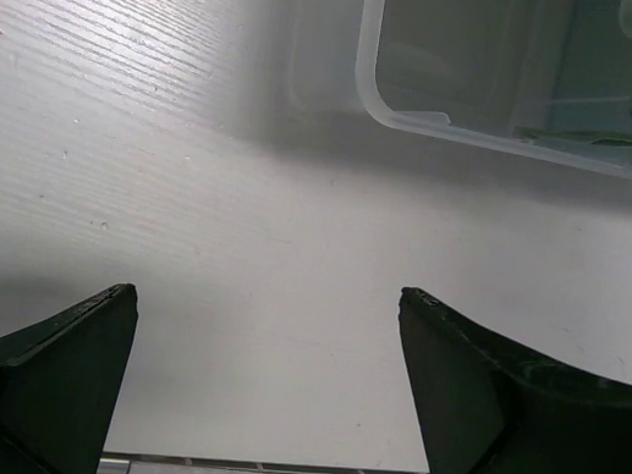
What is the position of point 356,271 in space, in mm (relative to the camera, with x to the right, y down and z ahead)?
(28, 24, 340)

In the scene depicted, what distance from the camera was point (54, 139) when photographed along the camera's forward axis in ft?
0.77

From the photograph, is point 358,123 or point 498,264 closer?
point 358,123

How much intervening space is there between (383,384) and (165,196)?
0.728 ft

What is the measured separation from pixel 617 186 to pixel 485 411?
456 mm

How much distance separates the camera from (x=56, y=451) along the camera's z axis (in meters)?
0.10

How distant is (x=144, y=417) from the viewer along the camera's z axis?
11.33 inches

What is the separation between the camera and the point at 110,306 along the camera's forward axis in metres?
0.12

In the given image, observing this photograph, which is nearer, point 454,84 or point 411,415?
point 454,84

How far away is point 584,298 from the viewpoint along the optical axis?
474 mm

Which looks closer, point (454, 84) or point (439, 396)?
point (439, 396)

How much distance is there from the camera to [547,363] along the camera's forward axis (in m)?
0.09

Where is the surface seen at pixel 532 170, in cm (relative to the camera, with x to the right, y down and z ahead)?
(17.5, -5.4, 40.2)

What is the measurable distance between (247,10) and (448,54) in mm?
147

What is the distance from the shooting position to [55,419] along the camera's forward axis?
95mm

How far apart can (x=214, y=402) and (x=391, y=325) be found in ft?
0.47

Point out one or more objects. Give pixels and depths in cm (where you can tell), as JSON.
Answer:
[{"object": "bench", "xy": [183, 178], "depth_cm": 27.0}, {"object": "lid", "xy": [476, 139]}]

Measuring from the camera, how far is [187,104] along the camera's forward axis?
10.33 inches
